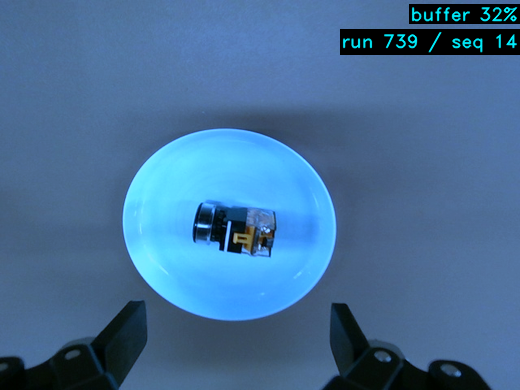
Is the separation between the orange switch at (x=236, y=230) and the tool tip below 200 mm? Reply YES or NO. YES
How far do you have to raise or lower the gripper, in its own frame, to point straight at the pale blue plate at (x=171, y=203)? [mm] up by 39
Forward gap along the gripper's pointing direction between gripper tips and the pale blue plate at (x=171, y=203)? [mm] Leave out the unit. 124
